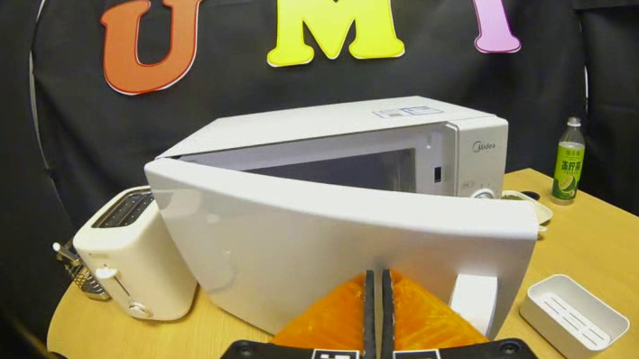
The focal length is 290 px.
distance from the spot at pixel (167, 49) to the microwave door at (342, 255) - 691mm
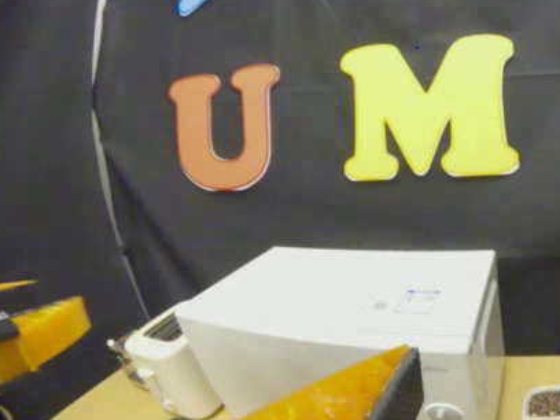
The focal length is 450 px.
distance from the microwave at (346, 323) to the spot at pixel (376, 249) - 426mm
